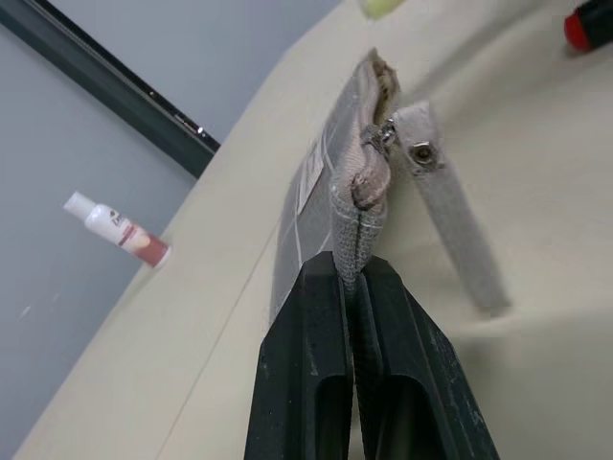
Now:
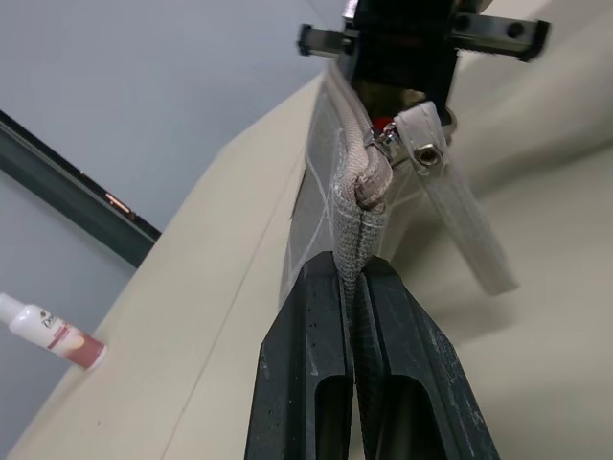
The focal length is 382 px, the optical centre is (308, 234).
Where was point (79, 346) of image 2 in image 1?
[145, 245]
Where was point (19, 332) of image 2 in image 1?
[93, 228]
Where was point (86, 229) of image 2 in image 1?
[150, 139]
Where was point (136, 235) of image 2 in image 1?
[197, 146]
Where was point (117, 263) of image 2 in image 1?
[179, 173]
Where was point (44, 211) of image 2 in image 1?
[111, 120]
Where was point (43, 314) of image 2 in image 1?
[112, 214]
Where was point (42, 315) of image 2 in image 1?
[112, 214]
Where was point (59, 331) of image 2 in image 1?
[127, 230]
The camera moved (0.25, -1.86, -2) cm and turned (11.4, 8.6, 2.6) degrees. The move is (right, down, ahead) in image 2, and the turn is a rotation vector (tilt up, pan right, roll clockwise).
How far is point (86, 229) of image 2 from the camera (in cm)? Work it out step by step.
Match in image 1: (150, 139)
Lens distortion: small
Corrected for the turn = (150, 139) rotated by (-11.4, -8.6, -2.6) degrees = (81, 222)
Parallax in y = 222 - 229 = -7 px, too small to triangulate
Depth ≈ 89.2 cm
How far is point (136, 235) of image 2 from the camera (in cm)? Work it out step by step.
Match in image 1: (197, 146)
Lens distortion: small
Corrected for the turn = (197, 146) rotated by (-11.4, -8.6, -2.6) degrees = (133, 227)
Parallax in y = 227 - 235 = -8 px, too small to triangulate
Depth ≈ 90.8 cm
